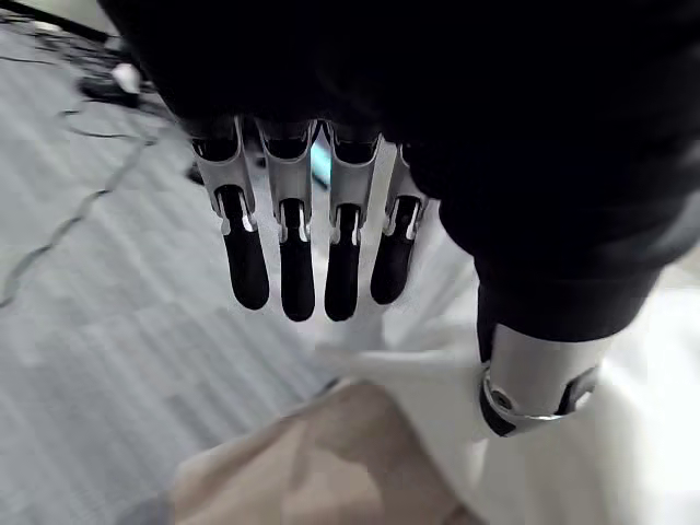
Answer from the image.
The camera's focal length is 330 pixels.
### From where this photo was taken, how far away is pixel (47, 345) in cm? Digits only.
57.7

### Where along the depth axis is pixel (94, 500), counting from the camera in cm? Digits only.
46.7

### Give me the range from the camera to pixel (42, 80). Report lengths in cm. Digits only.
113.0

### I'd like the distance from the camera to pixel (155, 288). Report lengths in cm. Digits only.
78.7

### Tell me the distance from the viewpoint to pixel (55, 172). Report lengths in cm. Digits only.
86.6

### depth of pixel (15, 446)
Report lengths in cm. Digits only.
45.7

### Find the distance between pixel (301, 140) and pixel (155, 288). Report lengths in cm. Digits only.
81.2

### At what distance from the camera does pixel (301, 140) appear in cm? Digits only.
12.4

